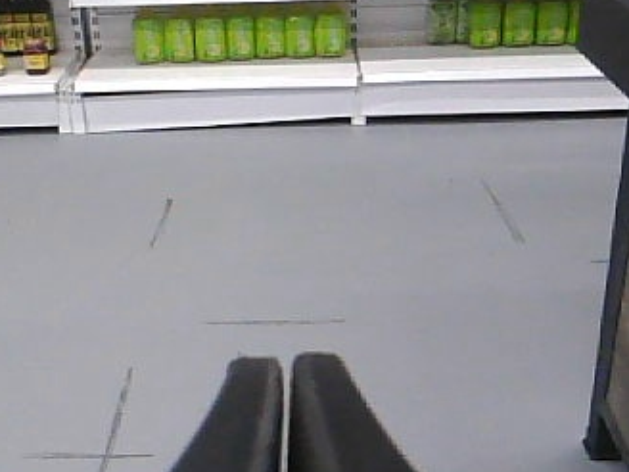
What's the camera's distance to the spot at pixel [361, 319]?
191.4 cm, roughly.
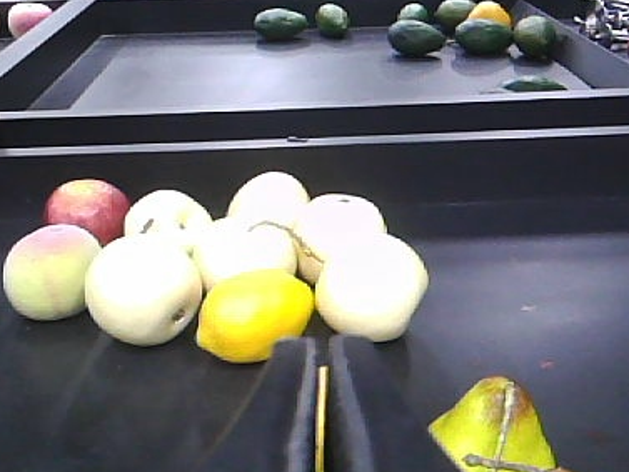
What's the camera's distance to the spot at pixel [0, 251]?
80.1 cm, roughly.
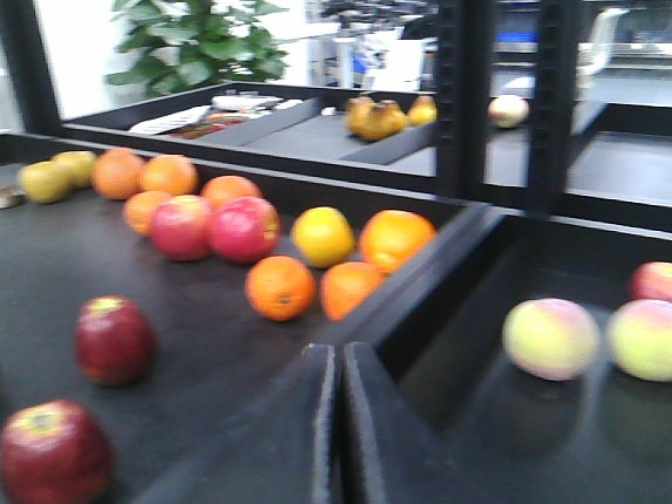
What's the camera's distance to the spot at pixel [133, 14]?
273.7 cm, roughly.
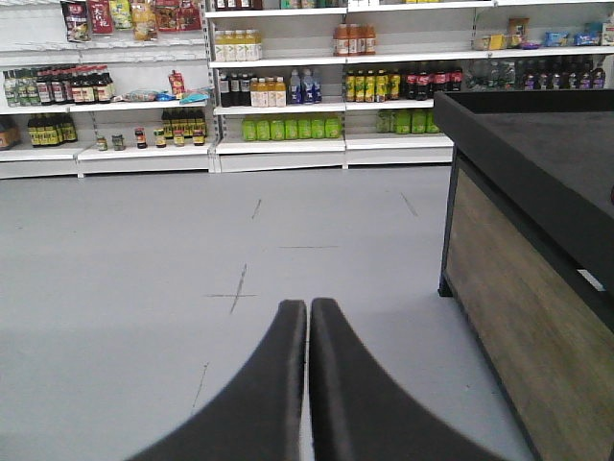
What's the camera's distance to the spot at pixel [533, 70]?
310.6 cm, roughly.
